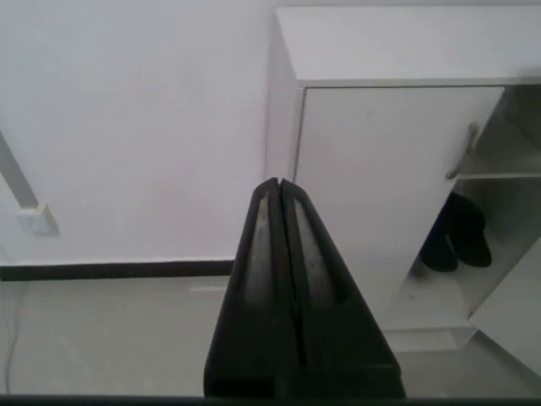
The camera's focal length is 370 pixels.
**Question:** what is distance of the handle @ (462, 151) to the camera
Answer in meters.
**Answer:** 0.453

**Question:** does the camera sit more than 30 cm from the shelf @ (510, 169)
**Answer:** Yes

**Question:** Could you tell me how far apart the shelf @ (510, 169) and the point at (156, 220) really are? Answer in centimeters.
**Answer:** 68.2

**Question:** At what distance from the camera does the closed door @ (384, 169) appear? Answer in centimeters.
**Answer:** 45.6

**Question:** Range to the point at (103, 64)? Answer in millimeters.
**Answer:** 578

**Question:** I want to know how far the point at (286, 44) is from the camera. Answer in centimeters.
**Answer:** 42.8

